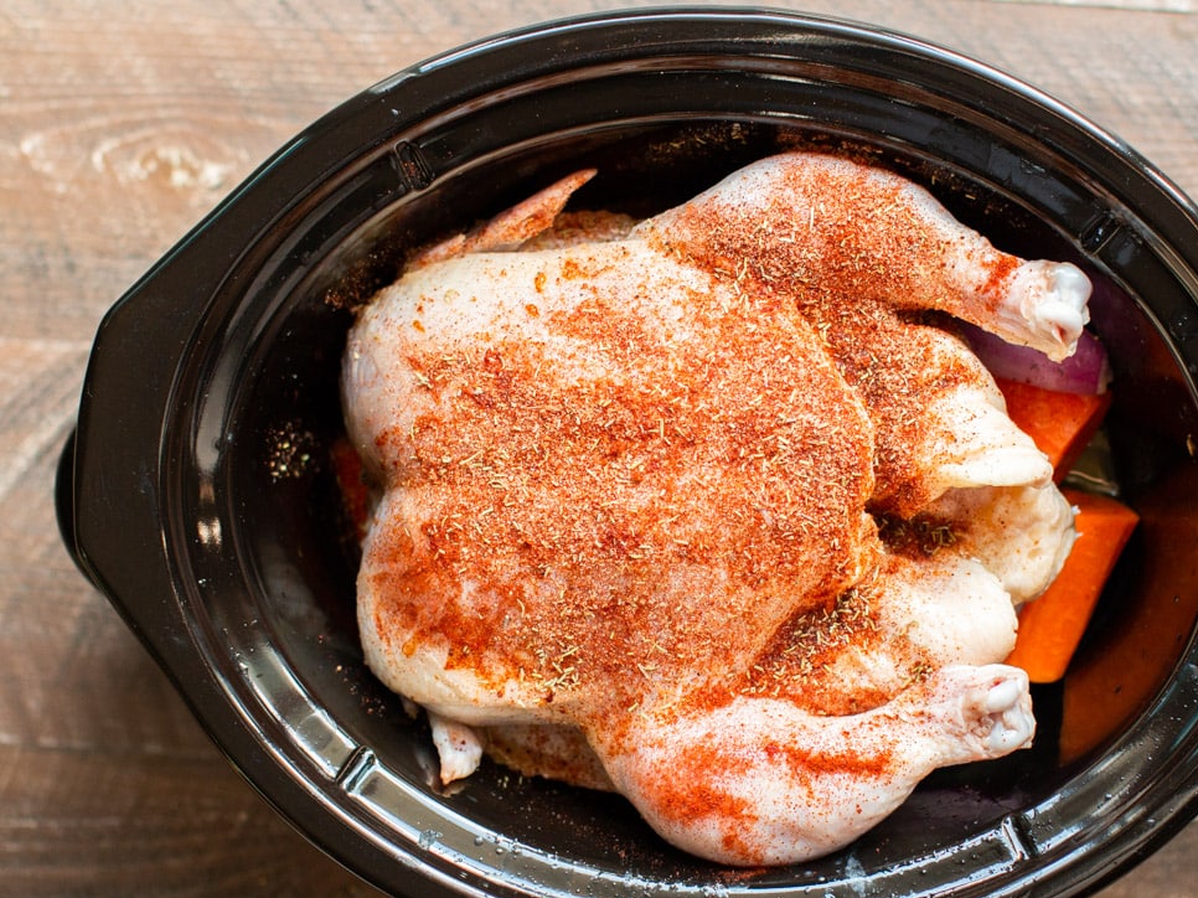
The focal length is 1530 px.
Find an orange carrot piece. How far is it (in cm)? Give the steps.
Location: (1072, 588)
Opposite edges: (1029, 679), (1115, 500)
Size in the image = √((1115 − 1029)² + (679 − 500)²) = 199 px
Physical size ≈ 6.0 cm
Distance = focal length × physical size / size in the image = 1530 × 6.0 / 199 = 46.1 cm
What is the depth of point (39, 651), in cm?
50.5
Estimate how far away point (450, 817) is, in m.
0.415
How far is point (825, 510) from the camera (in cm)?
40.4
